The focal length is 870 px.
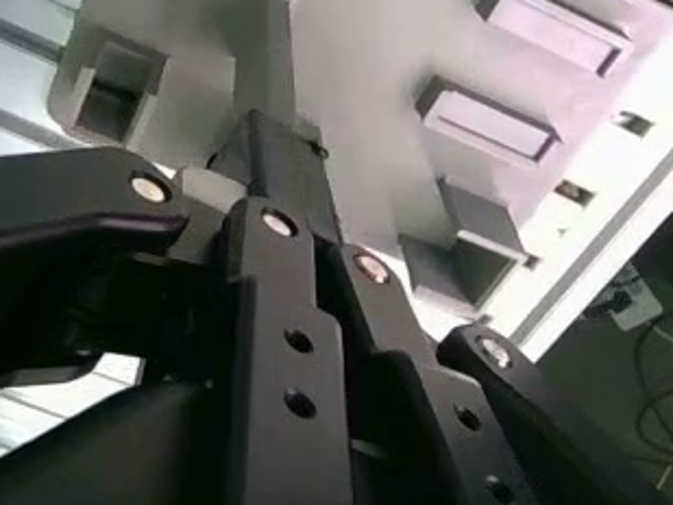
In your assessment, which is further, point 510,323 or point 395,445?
point 510,323

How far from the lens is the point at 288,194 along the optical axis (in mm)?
141

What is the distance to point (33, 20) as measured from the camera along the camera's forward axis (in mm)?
337

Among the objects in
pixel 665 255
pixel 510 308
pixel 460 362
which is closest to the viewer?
pixel 460 362

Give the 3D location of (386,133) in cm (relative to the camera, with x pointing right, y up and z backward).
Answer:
(2.0, 5.1, -37.3)

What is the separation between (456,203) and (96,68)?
0.525 feet

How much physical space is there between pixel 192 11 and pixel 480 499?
284 millimetres

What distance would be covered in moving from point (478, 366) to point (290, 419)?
0.150ft

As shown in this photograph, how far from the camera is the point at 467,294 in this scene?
0.390m

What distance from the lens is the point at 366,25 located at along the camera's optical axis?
1.130ft

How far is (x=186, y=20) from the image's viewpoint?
0.337 meters

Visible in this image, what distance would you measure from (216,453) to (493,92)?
307 millimetres

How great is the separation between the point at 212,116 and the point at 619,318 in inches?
49.82

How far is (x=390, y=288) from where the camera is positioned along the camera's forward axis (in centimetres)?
13.0

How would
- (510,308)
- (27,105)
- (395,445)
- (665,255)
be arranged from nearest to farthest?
(395,445)
(27,105)
(510,308)
(665,255)

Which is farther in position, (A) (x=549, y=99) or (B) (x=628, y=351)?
(B) (x=628, y=351)

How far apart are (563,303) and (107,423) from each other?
38.5cm

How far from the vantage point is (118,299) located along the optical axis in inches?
4.49

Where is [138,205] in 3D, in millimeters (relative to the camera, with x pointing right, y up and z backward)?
(-26, 6, -112)

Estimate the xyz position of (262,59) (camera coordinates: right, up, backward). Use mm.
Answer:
(-25, 65, -286)

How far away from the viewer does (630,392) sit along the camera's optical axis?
5.358 feet

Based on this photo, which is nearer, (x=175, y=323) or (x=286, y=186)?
(x=175, y=323)

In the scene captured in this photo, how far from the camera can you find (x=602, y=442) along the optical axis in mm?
119
